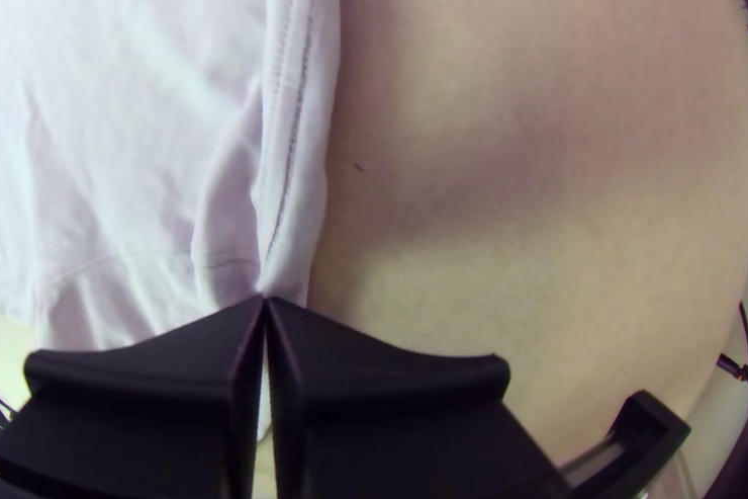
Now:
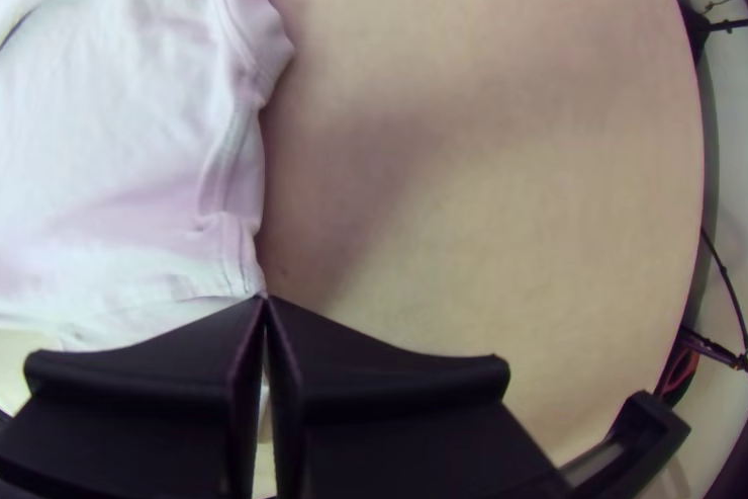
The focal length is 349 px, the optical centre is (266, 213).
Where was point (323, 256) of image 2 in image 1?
[421, 143]
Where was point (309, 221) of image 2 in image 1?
[402, 87]
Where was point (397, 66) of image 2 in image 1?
out of view
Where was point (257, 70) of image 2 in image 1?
out of view
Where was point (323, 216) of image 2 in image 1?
[423, 81]
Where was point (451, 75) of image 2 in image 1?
out of view
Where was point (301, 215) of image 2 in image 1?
[391, 78]
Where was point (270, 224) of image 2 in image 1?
[343, 91]
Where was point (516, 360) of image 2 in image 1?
[623, 316]
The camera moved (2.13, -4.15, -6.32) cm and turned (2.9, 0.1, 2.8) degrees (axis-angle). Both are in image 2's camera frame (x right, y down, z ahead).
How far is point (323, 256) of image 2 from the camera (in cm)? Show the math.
In image 1: (421, 143)
Lens distortion: too large to triangulate
Depth: about 16.9 cm
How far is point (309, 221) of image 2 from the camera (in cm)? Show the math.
In image 1: (402, 87)
Lens distortion: too large to triangulate
Depth: about 16.7 cm
